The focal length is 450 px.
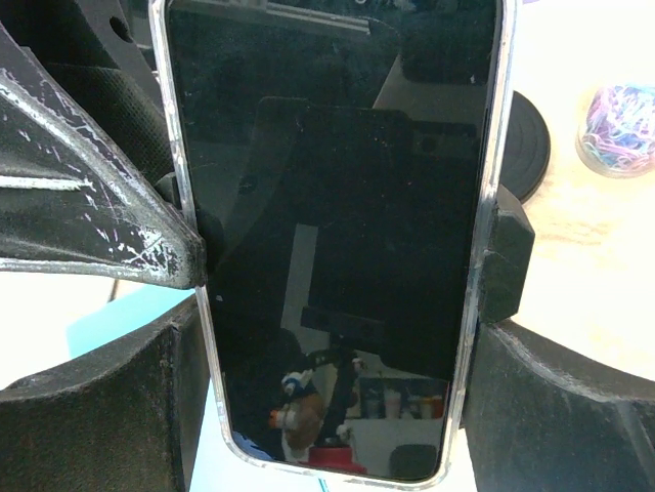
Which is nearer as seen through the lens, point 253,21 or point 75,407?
point 75,407

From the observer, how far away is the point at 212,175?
0.104 meters

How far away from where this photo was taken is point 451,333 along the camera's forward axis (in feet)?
0.365

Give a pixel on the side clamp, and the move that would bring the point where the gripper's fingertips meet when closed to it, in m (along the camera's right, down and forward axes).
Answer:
(506, 256), offset (0.040, -0.015, -0.045)

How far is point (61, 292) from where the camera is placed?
0.402 meters

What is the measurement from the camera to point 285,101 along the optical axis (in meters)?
0.094

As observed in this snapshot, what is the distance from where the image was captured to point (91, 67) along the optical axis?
135mm

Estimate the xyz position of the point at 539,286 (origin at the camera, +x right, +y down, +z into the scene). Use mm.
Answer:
(143, 27, 295)

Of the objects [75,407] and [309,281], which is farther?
[309,281]

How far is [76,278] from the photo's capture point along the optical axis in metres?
0.401

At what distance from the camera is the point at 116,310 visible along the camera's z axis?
0.363 metres

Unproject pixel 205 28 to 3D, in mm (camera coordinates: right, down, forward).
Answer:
(-24, -44, 90)

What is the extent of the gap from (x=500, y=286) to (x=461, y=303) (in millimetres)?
11

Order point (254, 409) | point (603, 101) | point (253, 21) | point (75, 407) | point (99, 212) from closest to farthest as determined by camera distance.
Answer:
1. point (75, 407)
2. point (253, 21)
3. point (99, 212)
4. point (254, 409)
5. point (603, 101)

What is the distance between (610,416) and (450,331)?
2.06 inches

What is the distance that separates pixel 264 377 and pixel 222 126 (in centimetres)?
7.0

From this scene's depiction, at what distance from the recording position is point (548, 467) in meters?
0.077

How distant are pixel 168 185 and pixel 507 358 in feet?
0.302
